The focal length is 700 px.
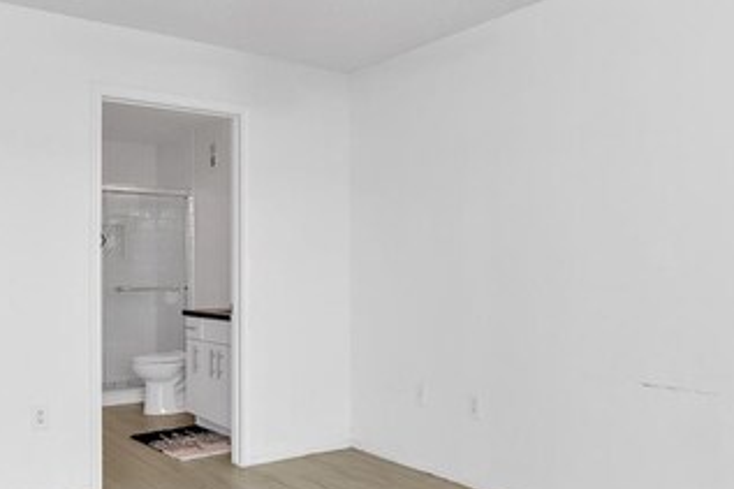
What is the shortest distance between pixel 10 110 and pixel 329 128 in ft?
6.22

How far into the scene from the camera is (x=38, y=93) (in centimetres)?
325

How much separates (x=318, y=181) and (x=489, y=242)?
4.08 feet

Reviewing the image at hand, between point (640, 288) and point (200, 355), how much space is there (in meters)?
3.08

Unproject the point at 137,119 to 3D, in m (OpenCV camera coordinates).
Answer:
(-1.79, -0.96, 5.31)

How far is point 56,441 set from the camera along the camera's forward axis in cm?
321

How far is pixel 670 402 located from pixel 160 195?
183 inches

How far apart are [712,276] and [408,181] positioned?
175 cm

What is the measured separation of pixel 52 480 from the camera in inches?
125

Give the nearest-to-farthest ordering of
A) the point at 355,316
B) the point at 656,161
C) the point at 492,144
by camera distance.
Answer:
the point at 656,161 → the point at 492,144 → the point at 355,316

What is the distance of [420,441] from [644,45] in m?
2.26

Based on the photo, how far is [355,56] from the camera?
4.15 m

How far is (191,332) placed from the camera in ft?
16.5

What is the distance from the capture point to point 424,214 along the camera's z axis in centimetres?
394

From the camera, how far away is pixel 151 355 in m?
5.48

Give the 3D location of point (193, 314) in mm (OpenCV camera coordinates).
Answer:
(-1293, 518, 5013)

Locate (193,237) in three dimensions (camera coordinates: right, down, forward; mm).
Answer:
(-1581, -55, 6169)

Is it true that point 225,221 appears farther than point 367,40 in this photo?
Yes

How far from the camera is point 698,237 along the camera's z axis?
281cm

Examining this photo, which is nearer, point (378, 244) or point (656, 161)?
point (656, 161)

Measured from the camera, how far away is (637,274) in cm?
298

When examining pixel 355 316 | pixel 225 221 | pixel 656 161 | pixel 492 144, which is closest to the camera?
pixel 656 161
